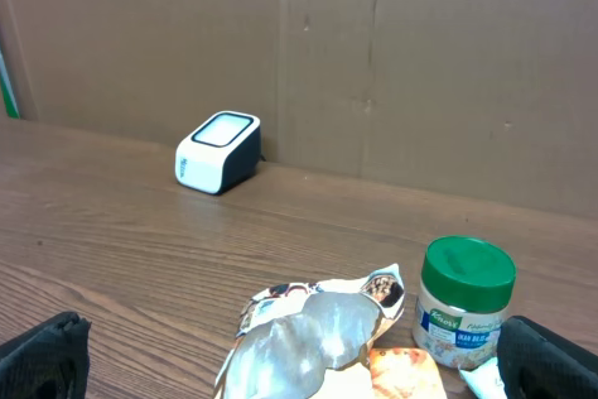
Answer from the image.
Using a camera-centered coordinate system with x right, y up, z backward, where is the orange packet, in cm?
7.0, -13.1, -27.7

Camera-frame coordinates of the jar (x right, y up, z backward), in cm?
12.0, -6.2, -29.7

